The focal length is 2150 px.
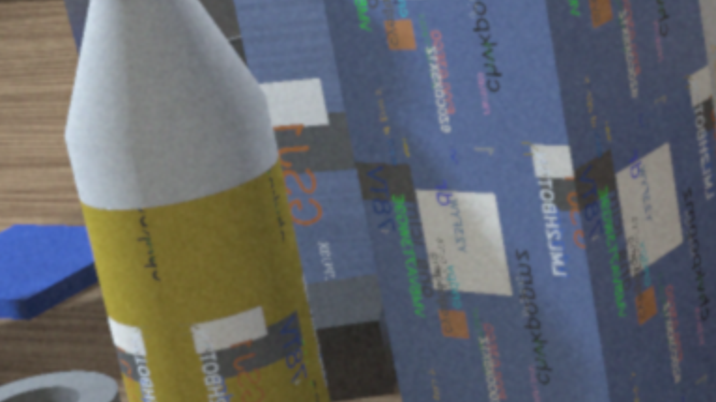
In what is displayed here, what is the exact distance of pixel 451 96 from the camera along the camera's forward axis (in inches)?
21.71

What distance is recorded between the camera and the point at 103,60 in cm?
57.8

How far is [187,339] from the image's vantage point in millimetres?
587

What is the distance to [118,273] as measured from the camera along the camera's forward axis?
0.590m

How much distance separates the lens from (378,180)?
57.7cm

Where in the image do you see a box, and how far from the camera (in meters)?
(537, 171), 0.542 meters

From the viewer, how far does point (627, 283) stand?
55.6cm

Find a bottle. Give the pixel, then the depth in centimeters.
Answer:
[197, 255], 58.0 centimeters

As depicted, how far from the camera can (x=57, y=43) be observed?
137.9 cm
